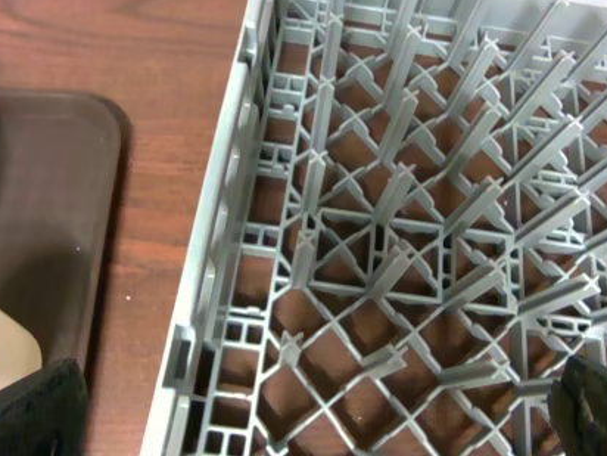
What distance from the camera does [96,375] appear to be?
311 mm

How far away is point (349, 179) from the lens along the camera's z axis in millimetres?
350

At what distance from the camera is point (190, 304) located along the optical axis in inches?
9.19

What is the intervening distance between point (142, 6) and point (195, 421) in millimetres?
354

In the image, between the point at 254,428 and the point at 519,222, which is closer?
the point at 254,428

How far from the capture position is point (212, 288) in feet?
0.911

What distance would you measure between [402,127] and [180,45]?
0.218 m

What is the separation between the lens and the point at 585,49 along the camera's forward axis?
392mm

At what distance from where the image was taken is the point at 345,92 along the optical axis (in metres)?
0.404

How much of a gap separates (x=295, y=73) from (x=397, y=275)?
0.201m

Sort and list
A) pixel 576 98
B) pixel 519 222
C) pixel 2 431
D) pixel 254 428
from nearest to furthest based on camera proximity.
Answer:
pixel 2 431 < pixel 254 428 < pixel 519 222 < pixel 576 98

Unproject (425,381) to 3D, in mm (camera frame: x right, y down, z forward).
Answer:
(81, 102, 318)

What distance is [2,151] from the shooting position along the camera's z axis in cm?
36.7

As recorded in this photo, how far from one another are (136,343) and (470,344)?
0.742ft

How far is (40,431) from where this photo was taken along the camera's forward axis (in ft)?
0.257

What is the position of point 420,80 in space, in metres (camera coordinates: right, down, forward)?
(0.098, -0.123, 0.395)
